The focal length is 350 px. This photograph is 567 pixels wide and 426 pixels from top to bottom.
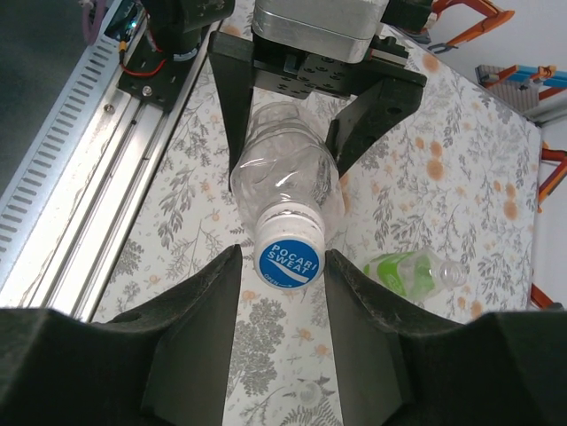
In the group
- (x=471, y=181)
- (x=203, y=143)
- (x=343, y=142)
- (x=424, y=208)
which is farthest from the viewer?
(x=471, y=181)

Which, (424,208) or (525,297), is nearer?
(424,208)

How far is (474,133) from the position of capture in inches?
27.13

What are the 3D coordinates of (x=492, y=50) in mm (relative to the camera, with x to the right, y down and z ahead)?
(425, -331, 708)

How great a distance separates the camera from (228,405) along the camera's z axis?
1.393 ft

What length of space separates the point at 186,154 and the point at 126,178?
80 millimetres

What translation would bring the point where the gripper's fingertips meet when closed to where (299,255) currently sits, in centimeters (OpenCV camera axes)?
(0.8, 0.0, 0.4)

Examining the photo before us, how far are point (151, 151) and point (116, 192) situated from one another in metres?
0.067

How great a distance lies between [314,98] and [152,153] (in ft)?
0.862

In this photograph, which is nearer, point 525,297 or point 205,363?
point 205,363

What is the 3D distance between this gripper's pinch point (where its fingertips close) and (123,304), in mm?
322

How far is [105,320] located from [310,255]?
335 millimetres

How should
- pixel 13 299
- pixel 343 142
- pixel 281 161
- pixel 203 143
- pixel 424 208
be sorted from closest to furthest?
pixel 281 161 → pixel 343 142 → pixel 13 299 → pixel 203 143 → pixel 424 208

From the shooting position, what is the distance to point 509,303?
646 millimetres

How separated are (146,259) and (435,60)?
639 mm

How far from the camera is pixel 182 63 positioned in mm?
467

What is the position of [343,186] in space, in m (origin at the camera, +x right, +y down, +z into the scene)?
(0.090, -0.039, 0.544)

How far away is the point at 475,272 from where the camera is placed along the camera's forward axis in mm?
625

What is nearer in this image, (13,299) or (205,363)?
(205,363)

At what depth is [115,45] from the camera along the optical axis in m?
0.445

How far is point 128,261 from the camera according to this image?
409mm

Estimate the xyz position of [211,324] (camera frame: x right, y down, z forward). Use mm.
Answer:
(-19, 29, 89)

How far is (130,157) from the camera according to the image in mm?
430

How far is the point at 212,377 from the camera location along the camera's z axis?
0.302ft

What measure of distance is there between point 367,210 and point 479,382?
1.739ft

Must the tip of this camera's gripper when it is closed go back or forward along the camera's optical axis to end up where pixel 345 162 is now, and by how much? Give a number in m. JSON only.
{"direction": "forward", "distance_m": 0.094}

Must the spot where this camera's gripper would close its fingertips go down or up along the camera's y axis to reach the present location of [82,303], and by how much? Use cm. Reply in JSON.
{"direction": "down", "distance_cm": 8.2}
